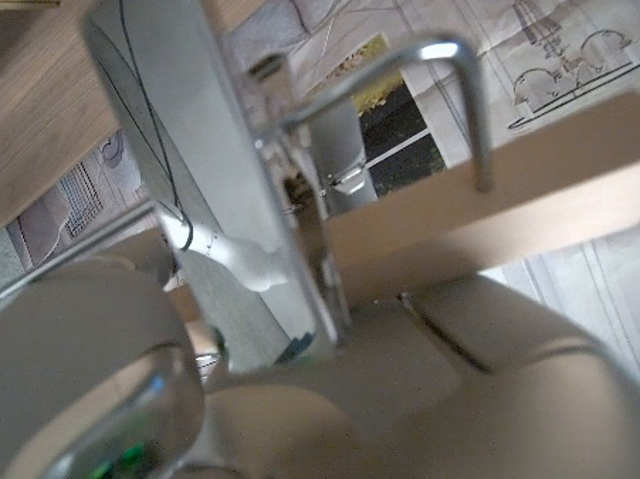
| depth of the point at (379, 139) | 37.7 centimeters |
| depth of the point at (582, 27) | 32.7 centimeters |
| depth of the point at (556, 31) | 33.2 centimeters |
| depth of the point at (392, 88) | 37.4 centimeters |
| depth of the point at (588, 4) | 32.8 centimeters |
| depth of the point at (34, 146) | 44.7 centimeters |
